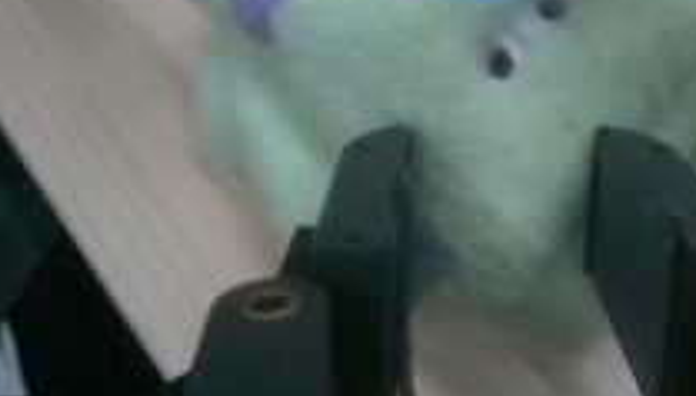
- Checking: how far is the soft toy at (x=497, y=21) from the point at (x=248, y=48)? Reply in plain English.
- As the crow flies, the soft toy at (x=497, y=21) to the point at (x=248, y=48) is 1.4 in.
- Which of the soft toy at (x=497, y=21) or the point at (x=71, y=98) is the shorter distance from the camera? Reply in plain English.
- Between the soft toy at (x=497, y=21) and the point at (x=71, y=98), the one more in the foreground is the soft toy at (x=497, y=21).
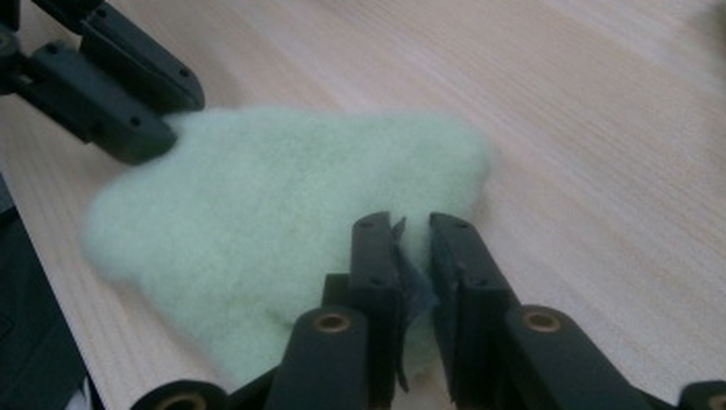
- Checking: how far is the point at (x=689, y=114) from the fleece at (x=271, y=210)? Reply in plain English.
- As the crow flies, the point at (x=689, y=114) to the fleece at (x=271, y=210) is 5.0 in.
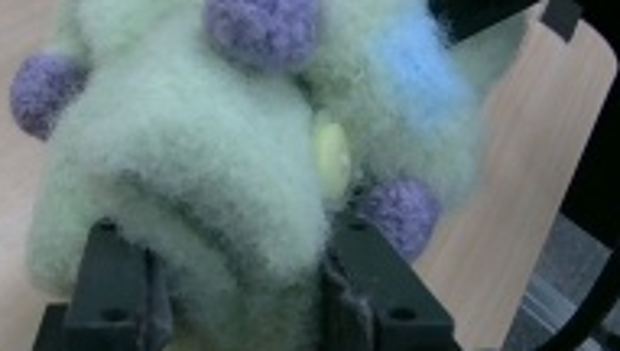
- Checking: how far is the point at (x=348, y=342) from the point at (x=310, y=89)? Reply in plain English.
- As the crow flies, the point at (x=348, y=342) to the point at (x=310, y=89) is 1.5 in.
